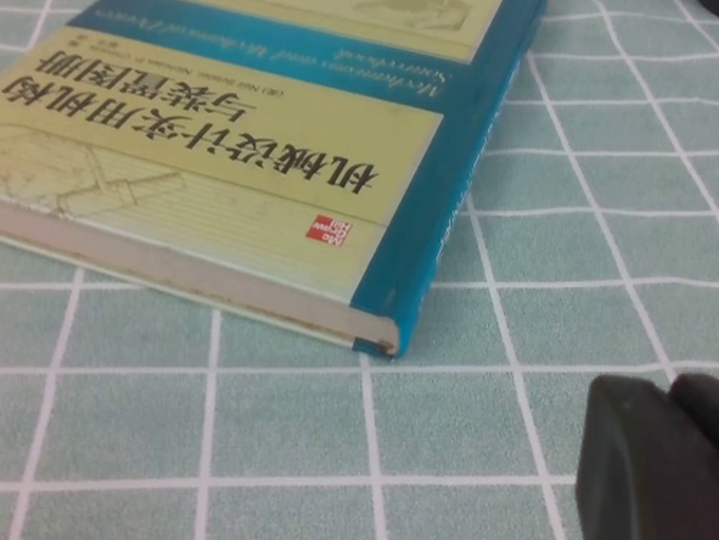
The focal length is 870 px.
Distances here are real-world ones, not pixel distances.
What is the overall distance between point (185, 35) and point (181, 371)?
0.580 ft

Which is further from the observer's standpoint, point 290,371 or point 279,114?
point 279,114

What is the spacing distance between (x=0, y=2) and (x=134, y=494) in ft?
1.06

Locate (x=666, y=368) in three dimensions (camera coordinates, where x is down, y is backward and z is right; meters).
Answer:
(0.032, -0.293, 0.101)

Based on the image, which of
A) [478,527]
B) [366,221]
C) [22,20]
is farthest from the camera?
[22,20]

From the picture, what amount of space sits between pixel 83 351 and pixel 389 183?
0.398 feet

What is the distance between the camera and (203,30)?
39.0 centimetres

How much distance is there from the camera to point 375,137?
337 millimetres

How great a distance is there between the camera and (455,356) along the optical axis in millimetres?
290

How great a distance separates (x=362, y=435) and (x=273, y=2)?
23.9cm

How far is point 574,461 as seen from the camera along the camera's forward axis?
262mm

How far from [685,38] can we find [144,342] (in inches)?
13.41

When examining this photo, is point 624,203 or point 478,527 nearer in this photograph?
point 478,527

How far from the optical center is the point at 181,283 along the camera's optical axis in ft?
0.98

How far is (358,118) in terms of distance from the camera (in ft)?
1.13

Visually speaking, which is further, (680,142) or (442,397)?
(680,142)

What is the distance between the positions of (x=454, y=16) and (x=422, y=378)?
0.21 metres

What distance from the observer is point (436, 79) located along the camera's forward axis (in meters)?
0.37

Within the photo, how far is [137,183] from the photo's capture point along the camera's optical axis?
0.31m

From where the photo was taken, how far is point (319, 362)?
0.28m

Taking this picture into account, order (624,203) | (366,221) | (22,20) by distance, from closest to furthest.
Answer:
(366,221) < (624,203) < (22,20)

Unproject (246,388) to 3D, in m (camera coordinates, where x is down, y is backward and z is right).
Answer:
(0.037, -0.273, -0.036)

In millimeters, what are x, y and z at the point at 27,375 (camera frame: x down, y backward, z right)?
(33, -272, -104)
